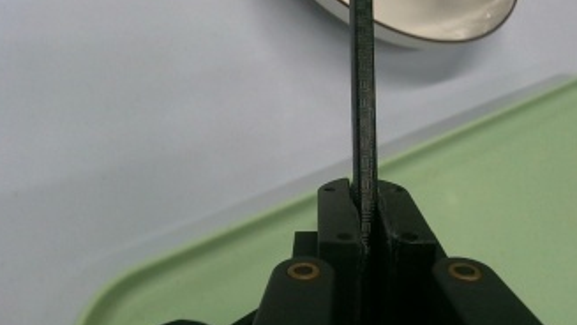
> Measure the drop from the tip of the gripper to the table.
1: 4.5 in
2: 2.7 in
2: 2.7 in
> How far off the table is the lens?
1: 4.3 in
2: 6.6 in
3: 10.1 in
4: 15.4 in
2: 6.6 in
